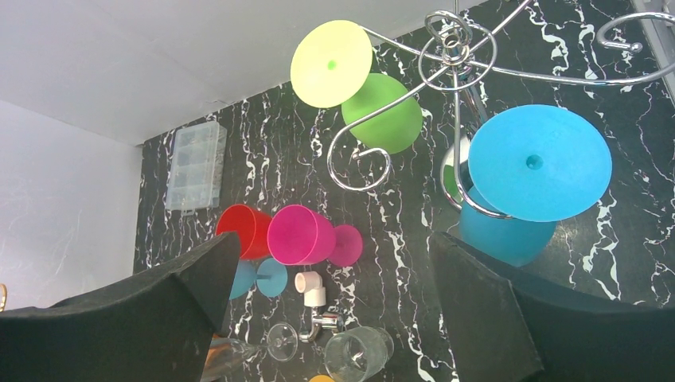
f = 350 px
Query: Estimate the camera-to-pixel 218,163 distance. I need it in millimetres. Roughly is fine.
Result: about 789 mm
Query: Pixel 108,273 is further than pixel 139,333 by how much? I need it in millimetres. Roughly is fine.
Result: about 812 mm
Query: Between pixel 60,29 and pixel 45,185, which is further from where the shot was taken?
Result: pixel 45,185
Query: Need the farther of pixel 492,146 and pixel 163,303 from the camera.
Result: pixel 492,146
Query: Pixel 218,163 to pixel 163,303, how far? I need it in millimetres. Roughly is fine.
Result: about 747 mm
